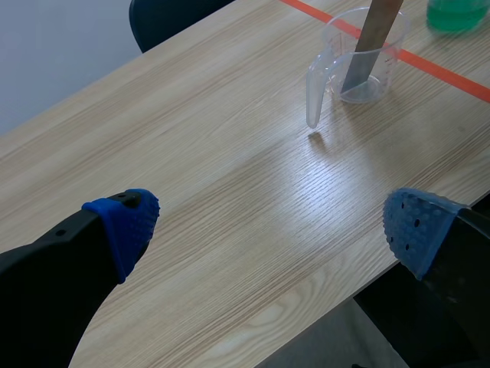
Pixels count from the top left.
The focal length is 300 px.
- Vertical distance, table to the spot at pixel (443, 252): 20.8 cm.
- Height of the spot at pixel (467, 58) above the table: 0.0 cm.
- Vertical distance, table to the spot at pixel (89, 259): 23.2 cm.
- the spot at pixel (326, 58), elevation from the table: 7.9 cm.
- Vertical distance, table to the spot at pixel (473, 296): 20.8 cm.
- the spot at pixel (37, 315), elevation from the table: 24.1 cm.
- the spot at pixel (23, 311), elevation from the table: 24.5 cm.
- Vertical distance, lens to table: 29.9 cm.
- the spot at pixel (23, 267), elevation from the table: 25.1 cm.
